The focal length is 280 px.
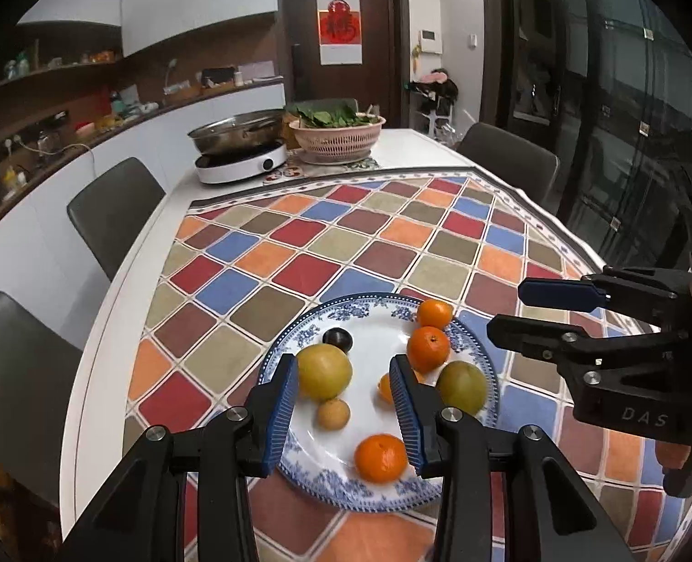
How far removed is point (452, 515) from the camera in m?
0.043

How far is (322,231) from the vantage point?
432mm

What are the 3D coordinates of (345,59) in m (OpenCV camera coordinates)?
(0.000, -1.734, 1.693)

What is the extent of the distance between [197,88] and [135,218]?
1.365 m

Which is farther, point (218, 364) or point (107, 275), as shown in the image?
point (107, 275)

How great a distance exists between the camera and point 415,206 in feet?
1.586

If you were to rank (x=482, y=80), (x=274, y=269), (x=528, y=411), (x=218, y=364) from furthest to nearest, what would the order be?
(x=482, y=80), (x=274, y=269), (x=218, y=364), (x=528, y=411)

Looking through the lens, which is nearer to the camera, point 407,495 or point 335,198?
point 407,495

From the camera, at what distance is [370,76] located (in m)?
1.832

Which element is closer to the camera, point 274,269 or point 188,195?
point 274,269

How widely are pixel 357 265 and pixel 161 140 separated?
1.801 metres

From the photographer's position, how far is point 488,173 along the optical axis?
2.103 ft

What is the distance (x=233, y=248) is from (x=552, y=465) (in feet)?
1.462

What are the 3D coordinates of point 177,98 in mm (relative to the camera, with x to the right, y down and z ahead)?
(-1107, -1226, 1321)

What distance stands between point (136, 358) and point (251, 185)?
1.547 ft

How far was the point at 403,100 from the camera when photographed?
186.8cm

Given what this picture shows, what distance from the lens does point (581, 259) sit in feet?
1.216

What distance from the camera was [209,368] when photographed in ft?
0.840

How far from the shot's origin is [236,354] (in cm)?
27.0

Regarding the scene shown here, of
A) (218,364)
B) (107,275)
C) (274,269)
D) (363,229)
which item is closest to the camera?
(218,364)

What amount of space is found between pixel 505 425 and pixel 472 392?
0.066m

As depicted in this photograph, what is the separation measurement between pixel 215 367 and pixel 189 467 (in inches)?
8.48

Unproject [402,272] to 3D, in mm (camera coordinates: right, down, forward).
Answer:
(72, -11, 353)
